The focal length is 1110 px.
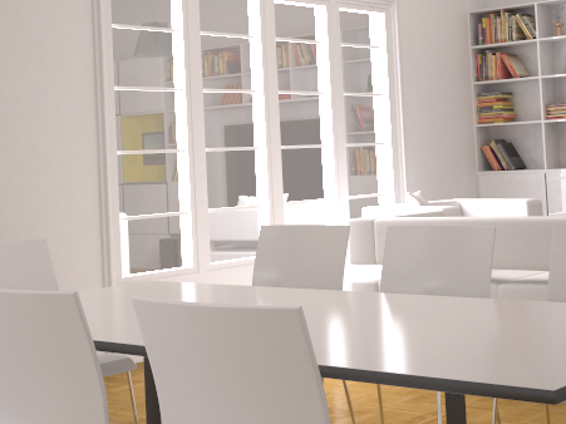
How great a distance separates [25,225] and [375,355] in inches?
153

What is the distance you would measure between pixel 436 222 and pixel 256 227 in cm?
209

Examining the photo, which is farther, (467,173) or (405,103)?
(467,173)

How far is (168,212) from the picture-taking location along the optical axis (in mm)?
7228

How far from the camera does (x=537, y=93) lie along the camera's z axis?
33.1 ft

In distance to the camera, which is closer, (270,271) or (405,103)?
(270,271)

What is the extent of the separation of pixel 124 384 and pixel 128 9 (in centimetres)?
234

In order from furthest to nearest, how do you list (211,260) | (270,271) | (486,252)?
(211,260)
(270,271)
(486,252)

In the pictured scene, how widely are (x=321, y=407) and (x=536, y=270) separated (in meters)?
3.71

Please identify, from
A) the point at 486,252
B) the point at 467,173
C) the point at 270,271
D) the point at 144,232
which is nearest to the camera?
the point at 486,252

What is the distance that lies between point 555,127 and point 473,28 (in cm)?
117

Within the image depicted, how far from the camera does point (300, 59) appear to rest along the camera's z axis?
8.31m

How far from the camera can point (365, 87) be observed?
8966mm

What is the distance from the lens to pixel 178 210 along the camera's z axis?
23.9 ft

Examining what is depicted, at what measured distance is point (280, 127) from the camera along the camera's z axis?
320 inches

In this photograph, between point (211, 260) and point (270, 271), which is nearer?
point (270, 271)

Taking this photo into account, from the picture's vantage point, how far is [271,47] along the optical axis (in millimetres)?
7973

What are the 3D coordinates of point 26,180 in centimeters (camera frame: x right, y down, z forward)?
(-145, -18, 627)

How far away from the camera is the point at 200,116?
24.3ft

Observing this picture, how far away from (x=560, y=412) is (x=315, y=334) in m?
2.49

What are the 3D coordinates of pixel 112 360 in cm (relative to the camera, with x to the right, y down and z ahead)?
(-65, 56, 429)

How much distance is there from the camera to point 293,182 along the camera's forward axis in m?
8.23

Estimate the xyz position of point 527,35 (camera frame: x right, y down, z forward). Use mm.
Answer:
(2166, -1563, 9864)
